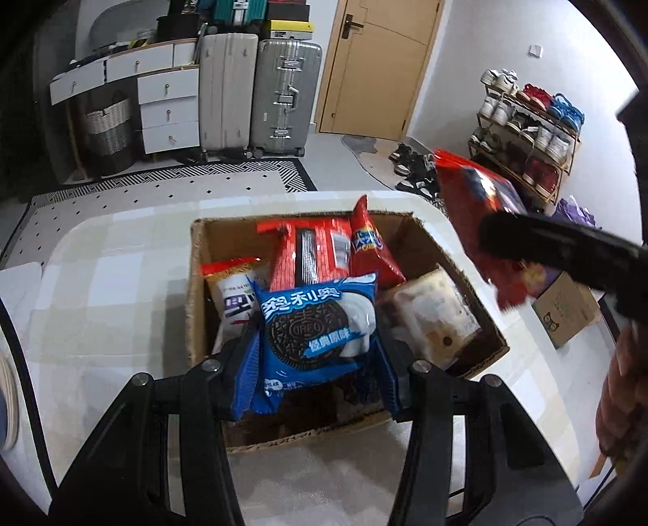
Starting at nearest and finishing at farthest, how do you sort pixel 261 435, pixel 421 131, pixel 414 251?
pixel 261 435, pixel 414 251, pixel 421 131

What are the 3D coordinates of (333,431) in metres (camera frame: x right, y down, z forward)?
(0.009, 0.099, 0.115)

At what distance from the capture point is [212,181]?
124.4 centimetres

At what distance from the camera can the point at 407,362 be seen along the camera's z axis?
0.08m

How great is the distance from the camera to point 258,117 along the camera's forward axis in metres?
1.34

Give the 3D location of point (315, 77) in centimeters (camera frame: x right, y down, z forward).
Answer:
(-1.4, -109.4, 124.2)

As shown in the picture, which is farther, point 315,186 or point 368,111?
point 368,111

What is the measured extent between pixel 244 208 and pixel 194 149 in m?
1.34

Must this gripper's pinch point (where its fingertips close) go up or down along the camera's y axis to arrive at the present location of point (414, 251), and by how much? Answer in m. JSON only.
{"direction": "up", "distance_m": 0.038}

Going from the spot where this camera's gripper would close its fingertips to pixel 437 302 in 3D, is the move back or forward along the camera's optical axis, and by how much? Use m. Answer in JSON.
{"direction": "forward", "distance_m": 0.029}

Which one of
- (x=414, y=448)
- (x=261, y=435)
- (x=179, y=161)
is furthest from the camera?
(x=179, y=161)

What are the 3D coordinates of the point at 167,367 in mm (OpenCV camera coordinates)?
(-150, 112, 199)

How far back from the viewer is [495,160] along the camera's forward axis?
4.317 ft

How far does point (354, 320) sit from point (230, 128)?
5.176 ft

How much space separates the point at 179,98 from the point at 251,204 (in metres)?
1.28

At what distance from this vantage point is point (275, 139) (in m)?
1.48

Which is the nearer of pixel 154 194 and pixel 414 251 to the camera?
pixel 414 251

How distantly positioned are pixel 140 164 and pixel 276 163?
38.05 inches

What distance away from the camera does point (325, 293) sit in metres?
0.11

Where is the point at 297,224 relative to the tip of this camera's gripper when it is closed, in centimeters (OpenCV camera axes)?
(-1.4, -5.8, 5.3)

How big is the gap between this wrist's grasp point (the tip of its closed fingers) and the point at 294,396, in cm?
11.5

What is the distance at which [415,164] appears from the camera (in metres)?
1.85

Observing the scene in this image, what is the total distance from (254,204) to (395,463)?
0.41m

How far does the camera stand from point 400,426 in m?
0.20

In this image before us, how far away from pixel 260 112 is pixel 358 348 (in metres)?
1.57

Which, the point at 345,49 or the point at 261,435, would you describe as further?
the point at 345,49

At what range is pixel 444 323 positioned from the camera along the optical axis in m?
0.15
